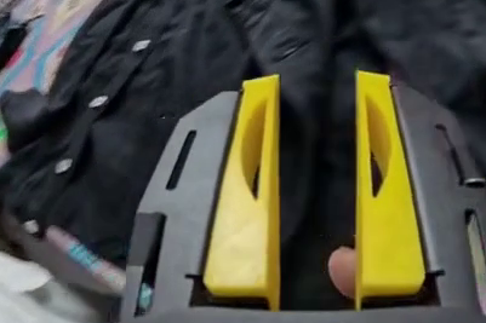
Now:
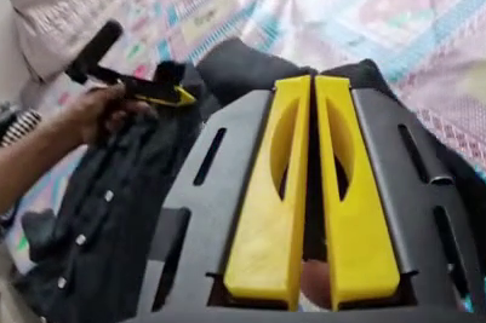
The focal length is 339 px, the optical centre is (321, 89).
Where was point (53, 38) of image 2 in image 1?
out of view
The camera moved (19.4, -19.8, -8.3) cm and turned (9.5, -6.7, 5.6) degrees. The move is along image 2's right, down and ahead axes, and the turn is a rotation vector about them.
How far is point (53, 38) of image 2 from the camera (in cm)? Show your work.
In image 1: out of view, so can't triangulate
Depth ≈ 215.6 cm
